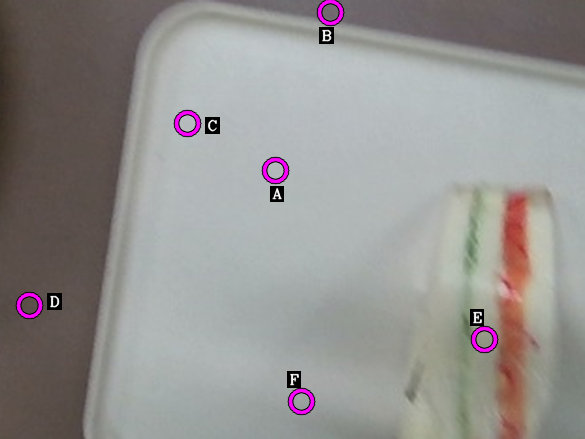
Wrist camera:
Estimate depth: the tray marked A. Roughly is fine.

378 millimetres.

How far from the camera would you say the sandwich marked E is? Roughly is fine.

363 millimetres.

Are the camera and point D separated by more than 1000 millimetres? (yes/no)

No.

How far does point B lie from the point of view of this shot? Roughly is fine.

366 millimetres.

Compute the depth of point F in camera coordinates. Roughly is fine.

390 millimetres.

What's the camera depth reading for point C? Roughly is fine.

383 millimetres.

